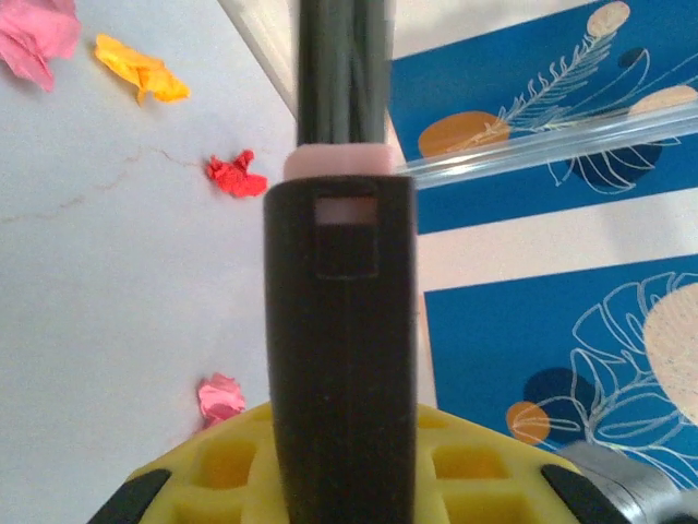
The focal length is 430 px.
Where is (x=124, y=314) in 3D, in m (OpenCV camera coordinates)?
(-0.141, 0.034, 0.267)

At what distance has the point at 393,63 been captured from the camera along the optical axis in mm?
602

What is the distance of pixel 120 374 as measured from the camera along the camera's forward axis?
0.256 metres

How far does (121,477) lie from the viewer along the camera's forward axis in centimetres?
24.5

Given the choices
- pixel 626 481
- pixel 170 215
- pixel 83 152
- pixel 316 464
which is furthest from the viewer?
pixel 170 215

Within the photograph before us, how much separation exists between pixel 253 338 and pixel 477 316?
43.8 cm

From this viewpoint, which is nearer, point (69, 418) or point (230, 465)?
point (230, 465)

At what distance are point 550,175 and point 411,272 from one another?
2.694 feet

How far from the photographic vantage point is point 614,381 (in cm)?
63.3

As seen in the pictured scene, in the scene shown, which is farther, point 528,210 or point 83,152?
point 528,210

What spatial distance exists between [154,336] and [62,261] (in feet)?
0.263

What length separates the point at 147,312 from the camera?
287 mm

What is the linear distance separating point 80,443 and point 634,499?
24.6cm

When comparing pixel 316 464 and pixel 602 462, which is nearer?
pixel 316 464

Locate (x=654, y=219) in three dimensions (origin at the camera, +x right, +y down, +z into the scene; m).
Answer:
(0.498, -0.067, 0.693)

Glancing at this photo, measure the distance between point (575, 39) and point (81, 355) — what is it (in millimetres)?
676

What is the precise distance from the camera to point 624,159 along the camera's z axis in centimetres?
74.0

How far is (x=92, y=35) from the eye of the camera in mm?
278

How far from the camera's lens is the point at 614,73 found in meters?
0.644

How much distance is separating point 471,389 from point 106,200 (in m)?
0.598

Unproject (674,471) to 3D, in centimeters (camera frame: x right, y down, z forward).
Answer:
(44.0, 28.4, 57.6)

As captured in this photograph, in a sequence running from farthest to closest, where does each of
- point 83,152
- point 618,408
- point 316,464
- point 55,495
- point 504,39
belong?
point 618,408 → point 504,39 → point 83,152 → point 55,495 → point 316,464

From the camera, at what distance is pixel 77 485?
0.219 metres
